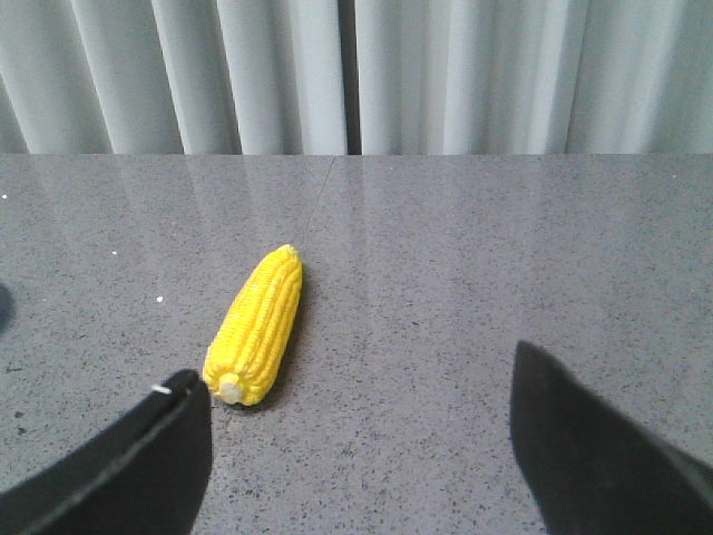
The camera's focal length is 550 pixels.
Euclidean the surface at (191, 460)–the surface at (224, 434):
28.0 cm
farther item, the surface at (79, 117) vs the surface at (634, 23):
The surface at (79, 117)
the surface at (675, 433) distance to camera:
34.8 cm
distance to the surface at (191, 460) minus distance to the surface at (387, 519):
-20.6 cm
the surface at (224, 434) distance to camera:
36.5 cm
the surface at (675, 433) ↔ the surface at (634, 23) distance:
49.9 cm
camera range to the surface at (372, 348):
42.8 cm
